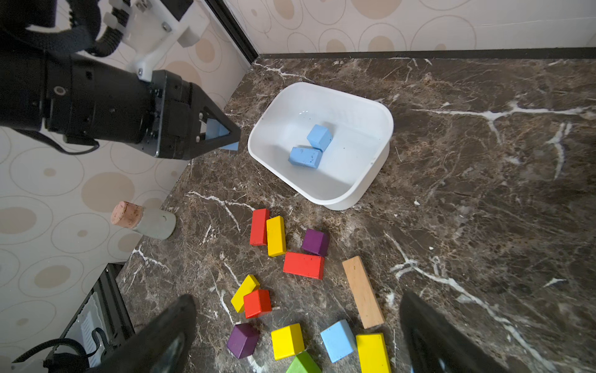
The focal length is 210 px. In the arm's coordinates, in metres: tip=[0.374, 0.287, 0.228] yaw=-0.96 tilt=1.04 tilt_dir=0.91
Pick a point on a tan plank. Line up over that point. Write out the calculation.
Tan plank: pixel (369, 310)
Spot straight below the gripper: (373, 308)
Error right in the image ~ -0.005 m
Error up in the image ~ -0.002 m
Image right, in the arm's axes = (cos(yaw), sin(yaw)) = (cos(-0.96), sin(-0.96)) = (0.574, -0.819)
Image up, in the arm's axes = (-sin(yaw), cos(yaw)) = (0.819, 0.574)
Move = error right * image right + error up * image up = -0.005 * (0.574, -0.819) + (-0.002) * (0.819, 0.574) = (-0.005, 0.003) m
Target = tip + move = (0.374, 0.287) + (-0.005, 0.003) = (0.369, 0.290) m
Distance to move = sqrt((-0.005)**2 + 0.003**2) = 0.006 m
Lined up before the move (within 0.02 m)? 0.006 < 0.02, so yes
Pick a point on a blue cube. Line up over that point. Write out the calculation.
Blue cube: pixel (338, 337)
Spot straight below the gripper: (373, 308)
Error right in the image ~ -0.042 m
Error up in the image ~ -0.028 m
Image right, in the arm's axes = (cos(yaw), sin(yaw)) = (cos(-0.96), sin(-0.96)) = (0.574, -0.819)
Image up, in the arm's axes = (-sin(yaw), cos(yaw)) = (0.819, 0.574)
Move = error right * image right + error up * image up = -0.042 * (0.574, -0.819) + (-0.028) * (0.819, 0.574) = (-0.047, 0.018) m
Target = tip + move = (0.374, 0.287) + (-0.047, 0.018) = (0.327, 0.305) m
Distance to move = sqrt((-0.047)**2 + 0.018**2) = 0.050 m
Lined up before the move (within 0.02 m)? 0.050 >= 0.02, so no
